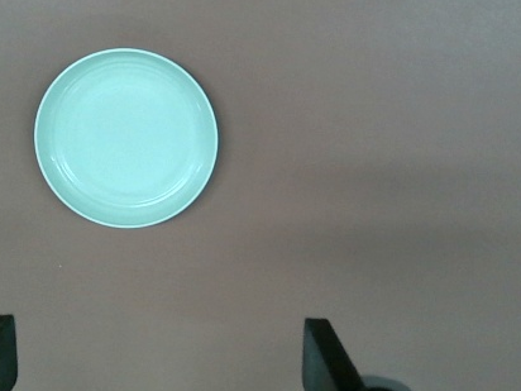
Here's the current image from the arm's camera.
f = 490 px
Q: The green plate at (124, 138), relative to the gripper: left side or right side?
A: left
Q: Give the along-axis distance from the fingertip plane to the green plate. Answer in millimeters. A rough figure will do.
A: 396
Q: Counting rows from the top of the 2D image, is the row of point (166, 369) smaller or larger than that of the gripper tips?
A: larger
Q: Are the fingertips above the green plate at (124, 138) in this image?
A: no
